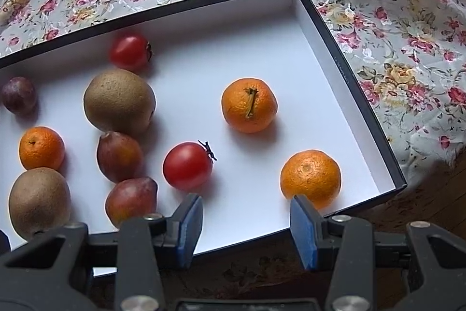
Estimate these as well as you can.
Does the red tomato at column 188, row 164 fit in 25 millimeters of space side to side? No.
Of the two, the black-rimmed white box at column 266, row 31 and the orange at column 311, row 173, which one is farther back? The black-rimmed white box is the more distant one.
